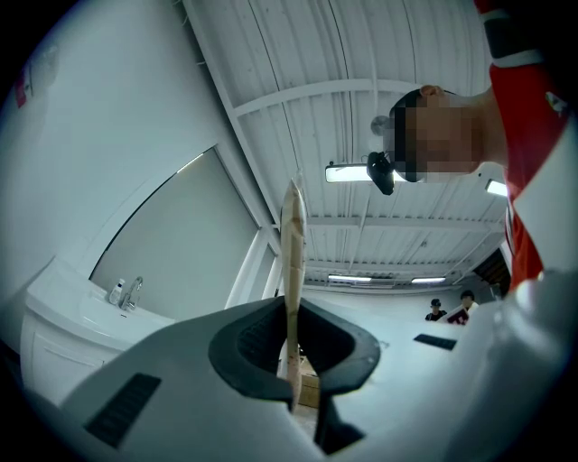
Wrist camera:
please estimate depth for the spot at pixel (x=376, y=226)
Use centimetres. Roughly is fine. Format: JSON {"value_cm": 201}
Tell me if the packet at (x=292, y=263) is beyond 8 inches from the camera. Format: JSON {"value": false}
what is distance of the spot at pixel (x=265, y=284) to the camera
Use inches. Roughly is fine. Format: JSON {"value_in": 109}
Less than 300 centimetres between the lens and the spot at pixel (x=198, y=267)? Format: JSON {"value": true}
